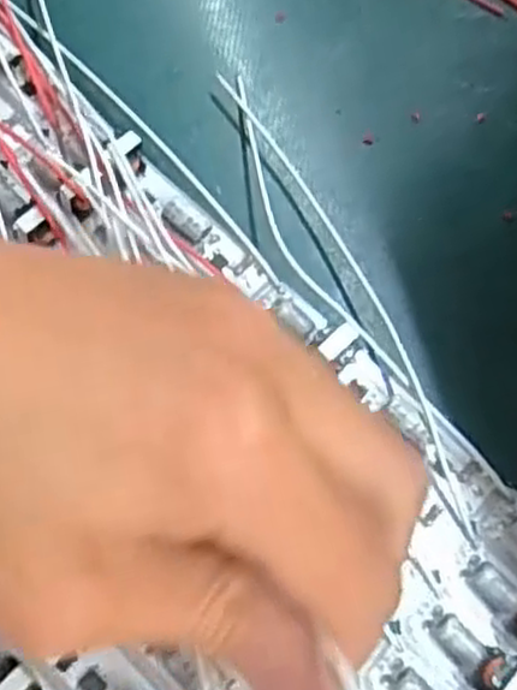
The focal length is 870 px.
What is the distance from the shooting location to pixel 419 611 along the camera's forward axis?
0.214 metres

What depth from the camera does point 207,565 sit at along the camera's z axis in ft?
0.515

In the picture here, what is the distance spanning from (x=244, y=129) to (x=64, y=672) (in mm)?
146

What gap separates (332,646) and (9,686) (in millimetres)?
72

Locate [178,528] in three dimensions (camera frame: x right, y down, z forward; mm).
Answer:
(-12, 27, 136)

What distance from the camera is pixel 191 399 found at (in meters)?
0.134

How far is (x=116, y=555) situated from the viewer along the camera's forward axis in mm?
138

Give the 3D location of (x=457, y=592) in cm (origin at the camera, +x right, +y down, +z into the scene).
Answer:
(4.6, 5.6, 21.7)

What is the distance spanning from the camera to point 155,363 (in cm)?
13.6

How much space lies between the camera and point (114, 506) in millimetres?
132

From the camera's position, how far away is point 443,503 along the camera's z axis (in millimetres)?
222

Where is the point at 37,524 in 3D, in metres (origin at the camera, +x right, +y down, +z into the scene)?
(-0.033, 0.026, 0.132)

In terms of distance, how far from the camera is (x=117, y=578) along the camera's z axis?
140 mm

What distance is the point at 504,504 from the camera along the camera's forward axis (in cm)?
22.4

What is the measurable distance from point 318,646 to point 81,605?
0.133 ft

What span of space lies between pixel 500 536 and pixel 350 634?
7.9cm
